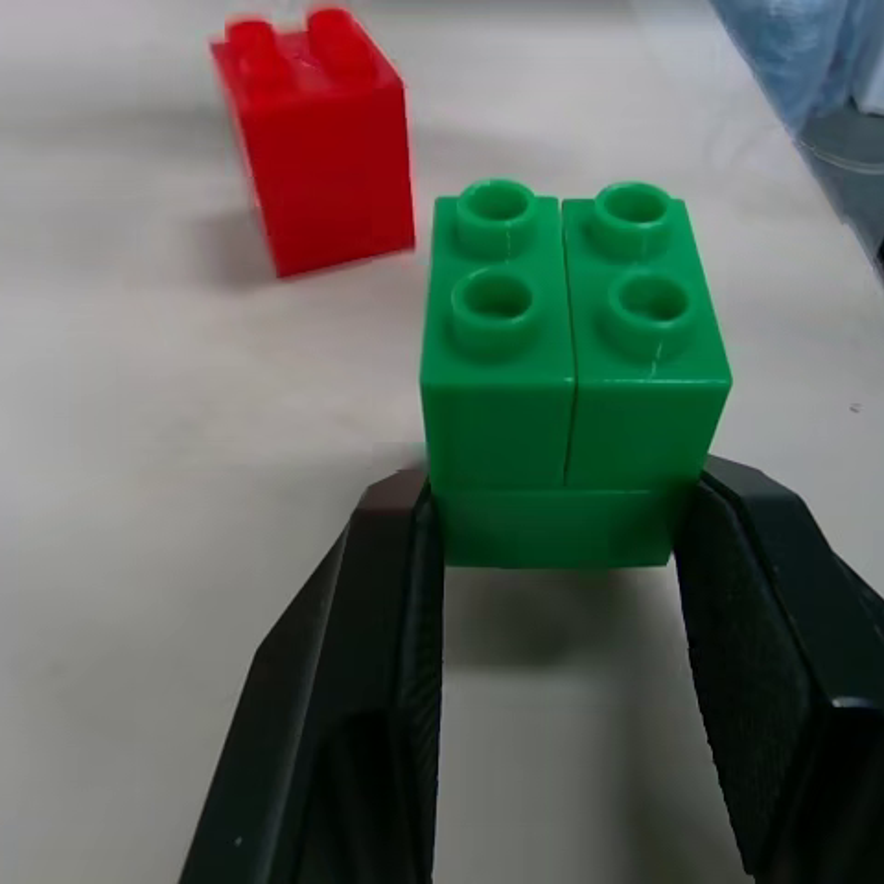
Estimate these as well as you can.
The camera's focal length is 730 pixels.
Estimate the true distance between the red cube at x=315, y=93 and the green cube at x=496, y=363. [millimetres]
About 88 mm.
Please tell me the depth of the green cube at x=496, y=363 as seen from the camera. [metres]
About 0.079 m.
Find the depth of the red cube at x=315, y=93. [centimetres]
About 13.7 cm.
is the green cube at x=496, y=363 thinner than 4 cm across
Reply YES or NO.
YES.
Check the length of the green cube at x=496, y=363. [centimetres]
About 3.9 cm.
